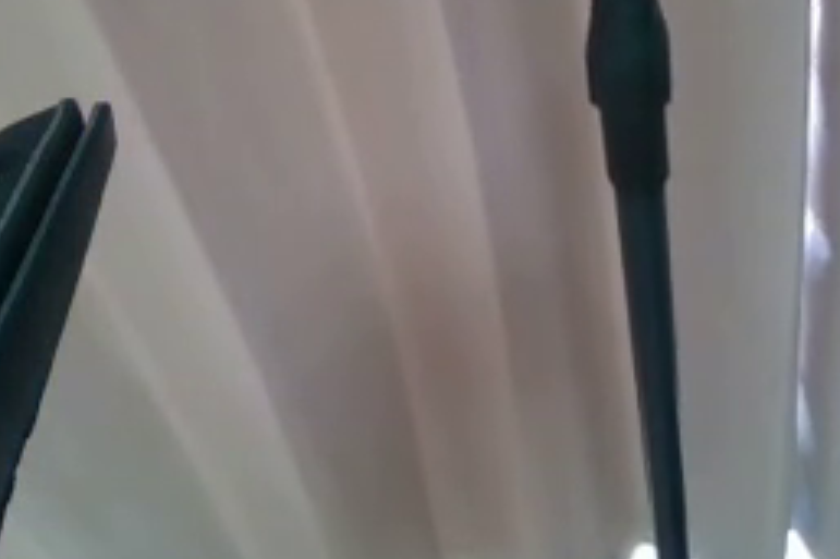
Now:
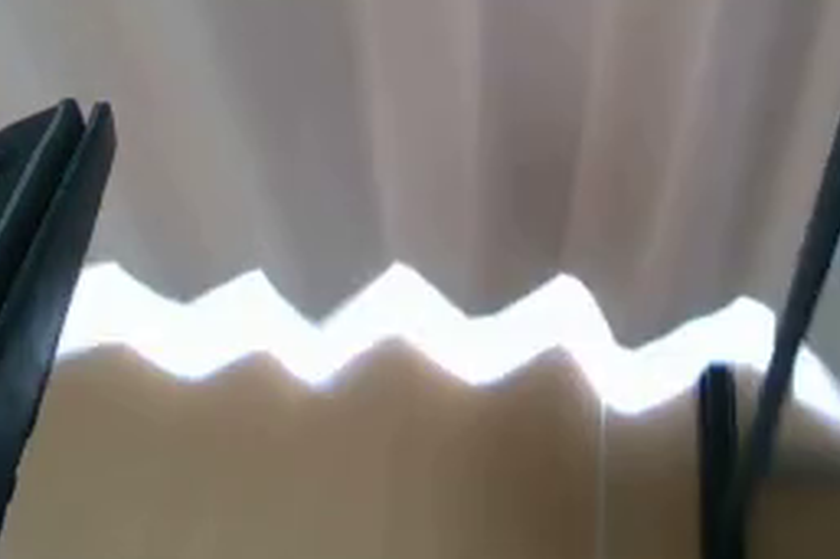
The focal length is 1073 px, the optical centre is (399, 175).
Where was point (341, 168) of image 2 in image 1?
[181, 545]
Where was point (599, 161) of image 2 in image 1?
[441, 460]
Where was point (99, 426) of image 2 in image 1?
out of view
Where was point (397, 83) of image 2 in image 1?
[208, 451]
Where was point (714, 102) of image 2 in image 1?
[528, 380]
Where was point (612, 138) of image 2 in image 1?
[445, 436]
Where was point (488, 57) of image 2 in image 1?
[289, 408]
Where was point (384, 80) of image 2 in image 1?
[194, 450]
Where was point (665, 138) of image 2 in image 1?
[495, 425]
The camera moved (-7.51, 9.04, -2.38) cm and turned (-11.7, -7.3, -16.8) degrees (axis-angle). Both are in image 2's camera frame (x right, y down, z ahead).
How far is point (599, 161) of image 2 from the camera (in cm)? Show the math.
In image 1: (441, 460)
Lens distortion: small
Without the rotation = (441, 460) rotated by (11.7, 7.3, 16.8) degrees = (523, 258)
Parallax in y = 258 - 161 = 97 px
Pixels from centre = 258 - 175 = 83 px
Depth = (focal length × move down - pixels from centre × move ahead) / parallax = (1073 × 9.04 - 83 × (-2.38)) / 97 = (9699.92 - (-197.54)) / 97 = 9897.46 / 97 = 102.0 cm
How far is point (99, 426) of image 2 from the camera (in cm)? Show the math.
In image 1: out of view, so can't triangulate
Estimated depth ≈ 123.8 cm
